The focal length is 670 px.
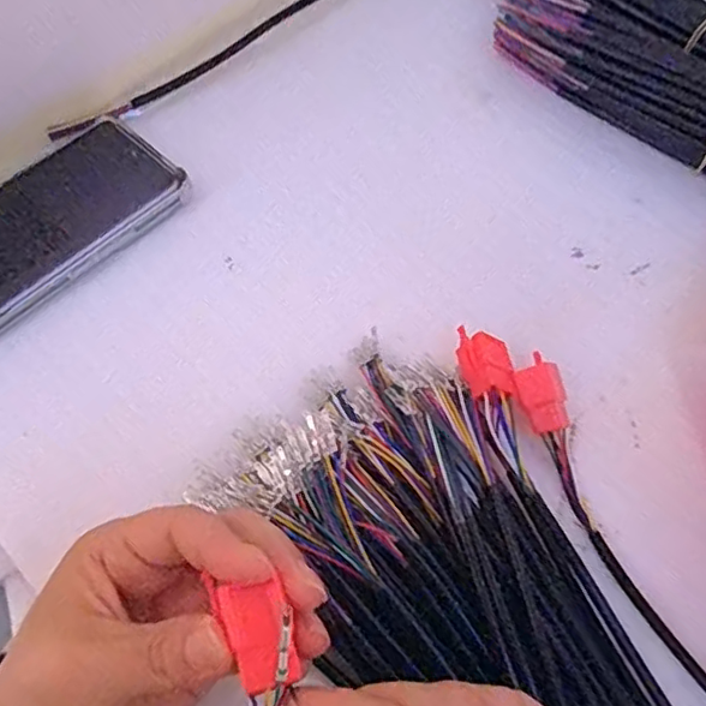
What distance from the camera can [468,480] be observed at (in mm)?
275

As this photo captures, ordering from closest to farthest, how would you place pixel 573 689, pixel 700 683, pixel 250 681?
pixel 250 681 < pixel 573 689 < pixel 700 683

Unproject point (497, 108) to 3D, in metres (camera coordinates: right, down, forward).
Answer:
(0.087, -0.146, 0.412)

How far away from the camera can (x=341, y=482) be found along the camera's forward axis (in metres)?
0.264

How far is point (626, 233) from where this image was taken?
36.3 cm

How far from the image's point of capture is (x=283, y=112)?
397mm

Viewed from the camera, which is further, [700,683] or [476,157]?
[476,157]

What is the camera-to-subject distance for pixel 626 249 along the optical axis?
1.176 ft

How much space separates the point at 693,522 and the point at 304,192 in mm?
256

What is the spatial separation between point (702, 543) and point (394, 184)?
0.241 meters

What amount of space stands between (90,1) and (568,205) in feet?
0.947

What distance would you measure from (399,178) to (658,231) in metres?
0.143

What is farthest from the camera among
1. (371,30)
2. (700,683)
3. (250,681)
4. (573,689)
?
(371,30)

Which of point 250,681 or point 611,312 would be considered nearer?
point 250,681

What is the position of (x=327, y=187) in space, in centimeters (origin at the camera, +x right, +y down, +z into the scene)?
(-1.4, -9.2, 38.1)

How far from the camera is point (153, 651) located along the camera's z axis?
0.622ft

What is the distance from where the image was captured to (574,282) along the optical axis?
35.3 cm

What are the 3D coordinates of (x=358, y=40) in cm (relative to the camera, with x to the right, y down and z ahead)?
(0.4, -19.5, 43.1)

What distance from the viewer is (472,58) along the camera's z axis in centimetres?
42.8

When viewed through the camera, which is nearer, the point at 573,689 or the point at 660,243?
the point at 573,689

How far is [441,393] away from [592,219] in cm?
14.4

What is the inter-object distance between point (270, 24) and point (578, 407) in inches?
11.73

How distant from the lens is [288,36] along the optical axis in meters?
0.425
